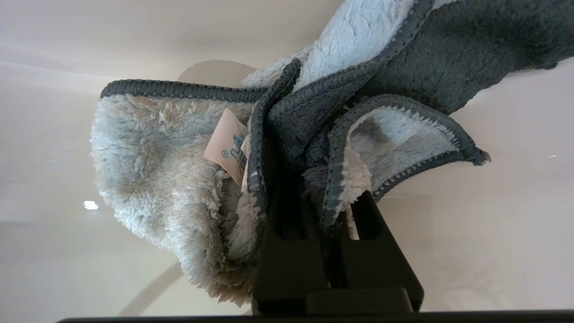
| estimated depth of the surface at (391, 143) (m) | 0.137 |
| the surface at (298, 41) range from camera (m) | 0.137 |
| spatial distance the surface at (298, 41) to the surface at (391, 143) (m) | 0.065 |
